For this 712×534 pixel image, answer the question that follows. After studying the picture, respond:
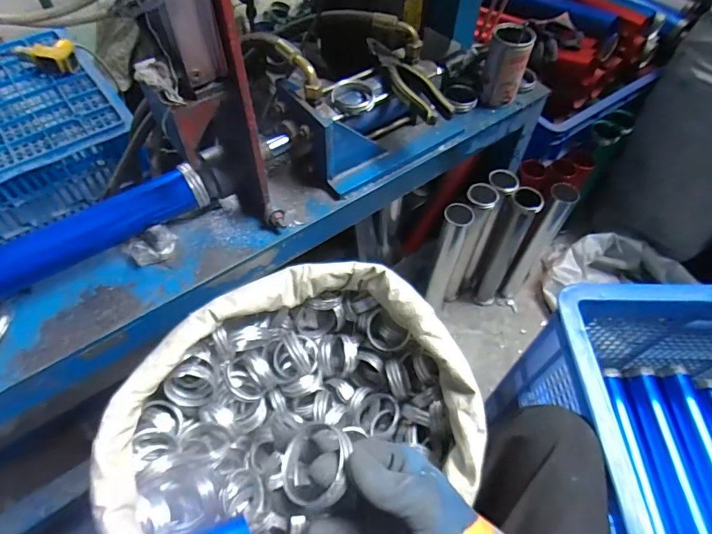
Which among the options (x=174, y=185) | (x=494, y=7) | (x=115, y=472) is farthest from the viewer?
(x=494, y=7)

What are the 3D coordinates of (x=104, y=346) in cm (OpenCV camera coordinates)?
(-29.1, 9.2, 51.3)

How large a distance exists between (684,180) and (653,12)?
0.376 metres

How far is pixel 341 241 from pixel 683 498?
73.9cm

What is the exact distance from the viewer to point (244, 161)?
567 mm

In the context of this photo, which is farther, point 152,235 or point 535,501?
point 152,235

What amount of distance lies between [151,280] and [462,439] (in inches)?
16.05

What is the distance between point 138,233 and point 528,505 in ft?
1.724

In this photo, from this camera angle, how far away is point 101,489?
40.0 cm

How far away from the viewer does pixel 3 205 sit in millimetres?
844

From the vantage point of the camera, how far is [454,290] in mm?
1089

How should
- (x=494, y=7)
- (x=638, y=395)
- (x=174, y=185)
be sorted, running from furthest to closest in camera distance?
(x=494, y=7) > (x=638, y=395) > (x=174, y=185)

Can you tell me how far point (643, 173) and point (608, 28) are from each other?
37.1cm

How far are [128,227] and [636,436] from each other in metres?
0.802

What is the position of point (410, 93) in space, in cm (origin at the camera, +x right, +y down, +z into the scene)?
(7.4, -23.6, 60.4)

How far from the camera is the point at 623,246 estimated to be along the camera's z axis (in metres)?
1.116

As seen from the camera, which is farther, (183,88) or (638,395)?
(638,395)

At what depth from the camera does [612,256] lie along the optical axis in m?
1.122

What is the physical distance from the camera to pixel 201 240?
58.1 cm

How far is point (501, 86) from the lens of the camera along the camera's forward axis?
72.3cm

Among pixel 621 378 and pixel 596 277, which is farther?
pixel 596 277

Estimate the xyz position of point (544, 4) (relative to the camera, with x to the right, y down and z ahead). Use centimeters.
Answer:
(41.5, -57.9, 97.8)

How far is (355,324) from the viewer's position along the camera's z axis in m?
0.615
